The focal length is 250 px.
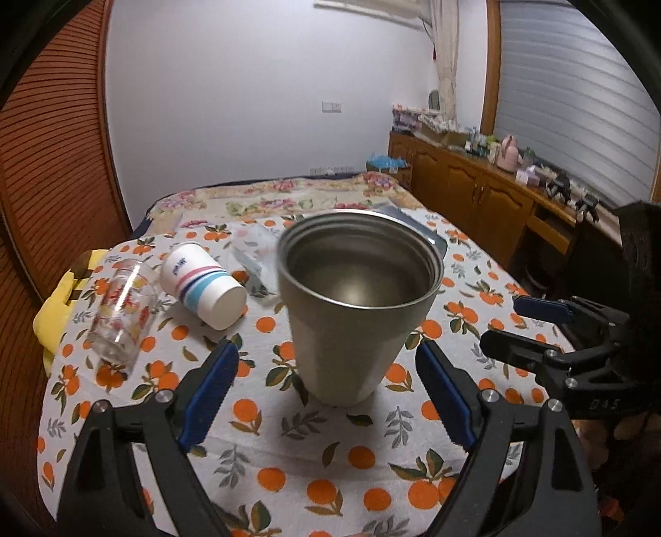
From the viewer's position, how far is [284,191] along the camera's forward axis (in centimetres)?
126.5

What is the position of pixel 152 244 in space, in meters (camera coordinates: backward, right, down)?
(-0.361, -0.304, -0.052)

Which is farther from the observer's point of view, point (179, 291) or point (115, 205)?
point (115, 205)

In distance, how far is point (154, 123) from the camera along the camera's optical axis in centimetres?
141.9

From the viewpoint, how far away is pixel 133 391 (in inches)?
6.64

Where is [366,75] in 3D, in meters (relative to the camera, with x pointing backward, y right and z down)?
(-1.684, 0.331, -1.726)

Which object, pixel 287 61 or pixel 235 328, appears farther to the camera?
pixel 287 61

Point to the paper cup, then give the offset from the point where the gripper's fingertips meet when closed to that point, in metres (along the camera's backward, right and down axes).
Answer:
[203, 285], offset (-0.087, -0.117, -0.024)

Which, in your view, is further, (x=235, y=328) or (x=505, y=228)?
(x=505, y=228)

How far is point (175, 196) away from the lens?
1159 millimetres

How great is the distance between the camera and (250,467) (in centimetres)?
14.2

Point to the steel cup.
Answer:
(357, 306)

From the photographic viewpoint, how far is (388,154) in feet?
7.24

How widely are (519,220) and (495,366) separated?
128.5cm

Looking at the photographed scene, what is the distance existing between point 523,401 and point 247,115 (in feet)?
7.30

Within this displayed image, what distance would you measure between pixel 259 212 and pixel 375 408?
39.77 inches

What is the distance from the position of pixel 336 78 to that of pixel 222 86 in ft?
3.05

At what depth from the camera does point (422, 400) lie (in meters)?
0.20

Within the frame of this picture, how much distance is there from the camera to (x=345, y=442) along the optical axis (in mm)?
166
